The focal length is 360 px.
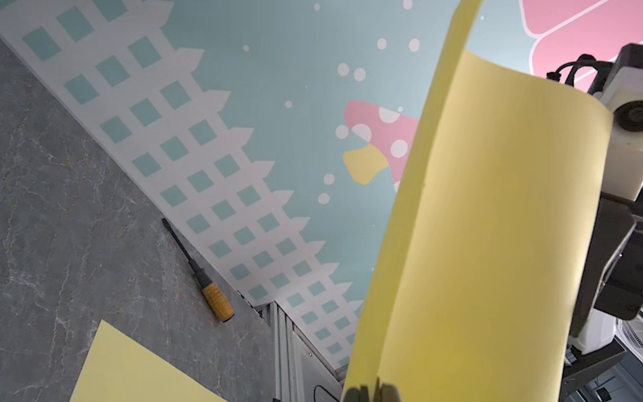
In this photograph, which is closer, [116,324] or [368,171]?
[116,324]

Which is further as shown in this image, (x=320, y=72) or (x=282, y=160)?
(x=282, y=160)

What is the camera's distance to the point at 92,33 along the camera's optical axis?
504mm

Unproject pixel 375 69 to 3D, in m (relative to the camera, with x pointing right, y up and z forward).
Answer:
(0.088, 0.195, 0.560)

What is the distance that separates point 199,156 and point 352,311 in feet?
1.455

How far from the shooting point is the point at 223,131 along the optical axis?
0.578 meters

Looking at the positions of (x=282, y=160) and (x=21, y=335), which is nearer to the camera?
(x=21, y=335)

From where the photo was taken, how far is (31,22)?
49.3 centimetres

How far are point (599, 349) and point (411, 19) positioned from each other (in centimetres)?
51.3

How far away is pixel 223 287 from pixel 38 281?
0.952 feet

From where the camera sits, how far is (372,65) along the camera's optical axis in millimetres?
556

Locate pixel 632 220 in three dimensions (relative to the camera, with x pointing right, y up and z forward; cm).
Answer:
(18.8, -1.1, 19.3)

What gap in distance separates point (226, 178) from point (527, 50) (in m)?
0.546

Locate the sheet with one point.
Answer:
(487, 256)

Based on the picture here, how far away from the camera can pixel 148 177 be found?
0.598 m

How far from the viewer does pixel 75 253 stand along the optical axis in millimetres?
371

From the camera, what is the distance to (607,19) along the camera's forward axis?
1.842ft

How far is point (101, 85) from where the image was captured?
53.2 cm
